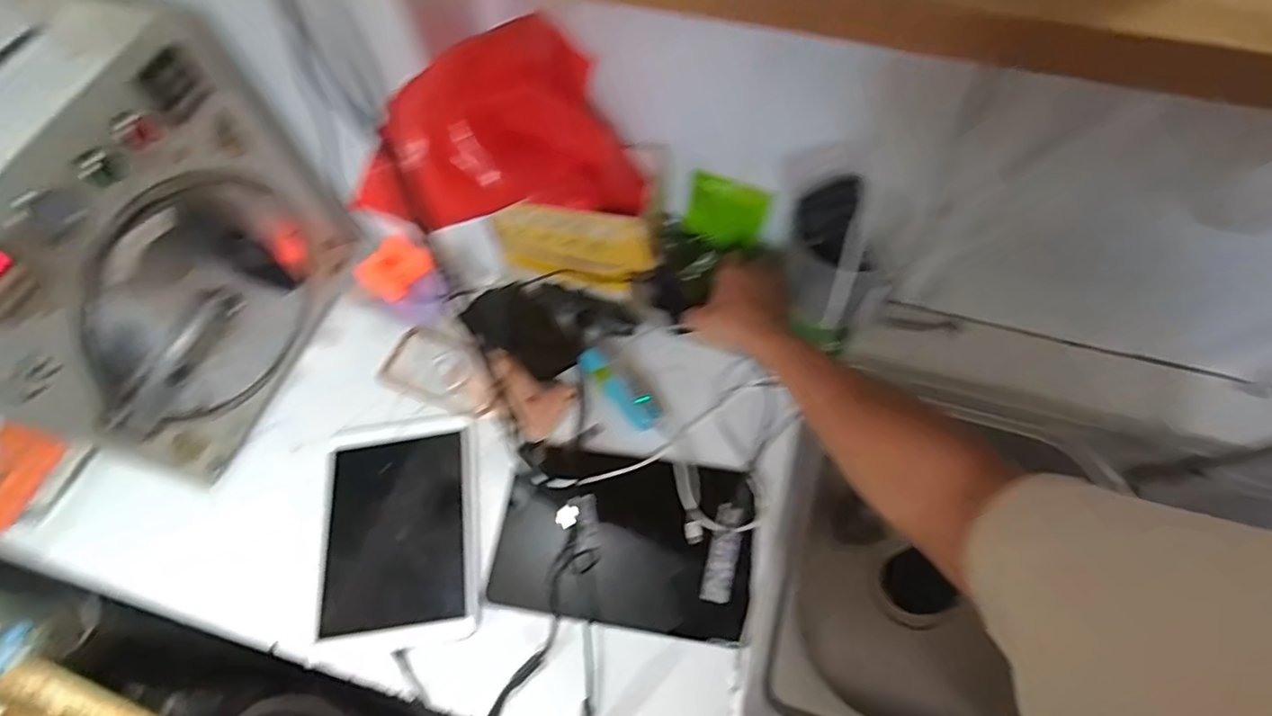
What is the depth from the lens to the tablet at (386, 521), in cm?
68.0
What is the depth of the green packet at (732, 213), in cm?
71.4
